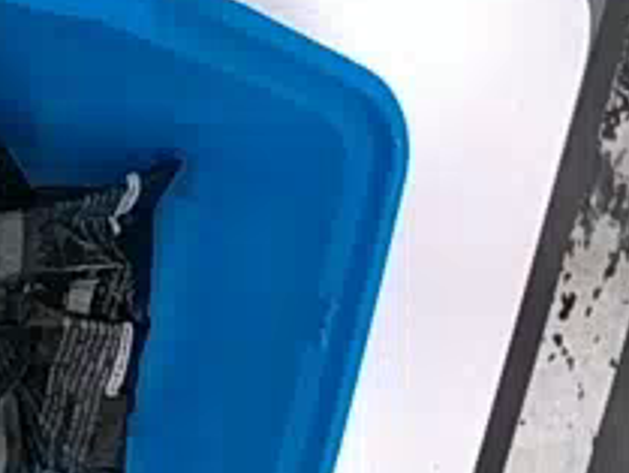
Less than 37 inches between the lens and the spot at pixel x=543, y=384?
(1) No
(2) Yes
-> (1) No
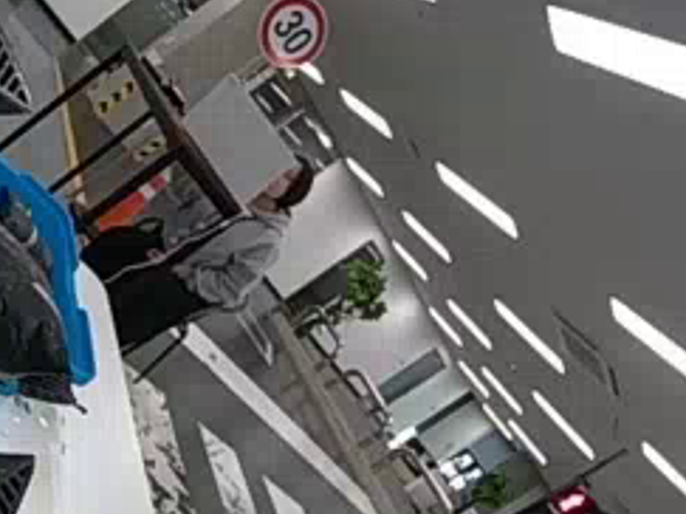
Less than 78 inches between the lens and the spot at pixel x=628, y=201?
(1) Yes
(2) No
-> (2) No
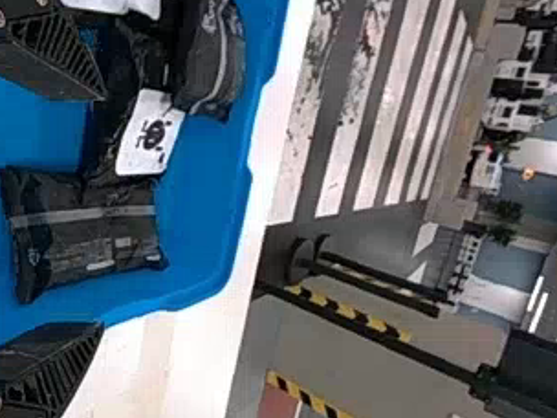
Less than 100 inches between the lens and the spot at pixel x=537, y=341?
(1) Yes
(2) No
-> (1) Yes
